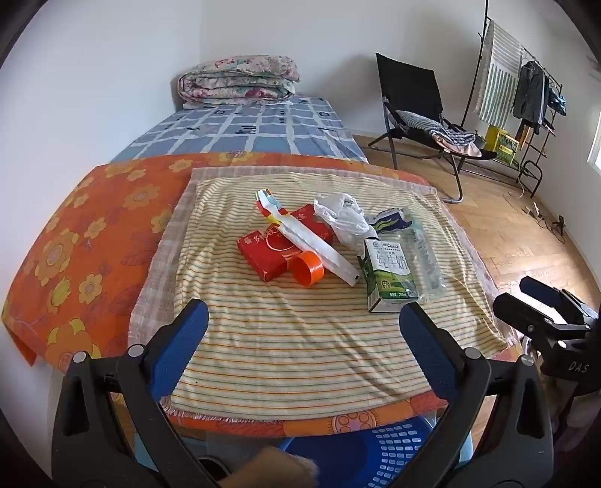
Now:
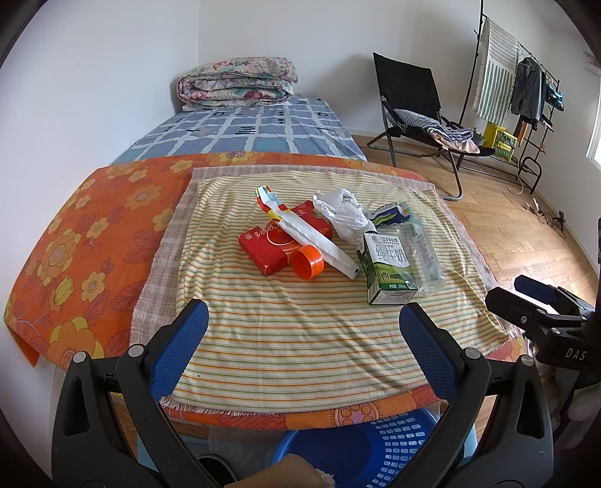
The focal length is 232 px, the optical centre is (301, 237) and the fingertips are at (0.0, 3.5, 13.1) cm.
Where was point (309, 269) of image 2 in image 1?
[309, 276]
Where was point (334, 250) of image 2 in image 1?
[335, 256]
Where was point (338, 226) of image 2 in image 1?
[338, 232]
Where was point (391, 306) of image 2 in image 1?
[391, 314]
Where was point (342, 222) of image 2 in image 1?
[343, 227]
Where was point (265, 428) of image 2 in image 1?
[262, 435]
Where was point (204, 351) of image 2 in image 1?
[202, 358]
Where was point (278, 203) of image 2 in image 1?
[278, 207]
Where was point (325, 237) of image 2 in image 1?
[325, 242]
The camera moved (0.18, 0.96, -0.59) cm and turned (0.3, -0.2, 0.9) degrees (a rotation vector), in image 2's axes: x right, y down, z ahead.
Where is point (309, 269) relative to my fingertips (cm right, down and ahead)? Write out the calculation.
In image 1: (309, 276)
Lens distortion: small
Without the rotation = (309, 276) rotated by (-0.3, 0.2, -0.9) degrees = (310, 277)
Shift in y = 277 - 269 = 8 px, too small to triangulate
Estimated depth ≈ 30.5 cm
Right of the camera = (x - centre x) × depth / focal length = (309 - 301) × 30.5 / 232 = 1.1 cm
Down from the camera = (y - centre y) × depth / focal length = (269 - 237) × 30.5 / 232 = 4.2 cm
From the fingertips = (right, down, depth) - fingertips = (1.1, 4.2, 30.5) - (0.0, 3.5, 13.1) = (1.1, 0.7, 17.4) cm
Between the fingers? no
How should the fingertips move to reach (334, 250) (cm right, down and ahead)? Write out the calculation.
In image 1: (335, 256)
Lens distortion: small
Without the rotation = (335, 256) rotated by (-0.3, 0.2, -0.9) degrees = (336, 257)
Shift in y = 257 - 250 = 7 px, too small to triangulate
Estimated depth ≈ 34.5 cm
Right of the camera = (x - centre x) × depth / focal length = (334 - 301) × 34.5 / 232 = 4.9 cm
Down from the camera = (y - centre y) × depth / focal length = (250 - 237) × 34.5 / 232 = 1.9 cm
From the fingertips = (right, down, depth) - fingertips = (4.9, 1.9, 34.5) - (0.0, 3.5, 13.1) = (4.9, -1.6, 21.4) cm
Between the fingers? no
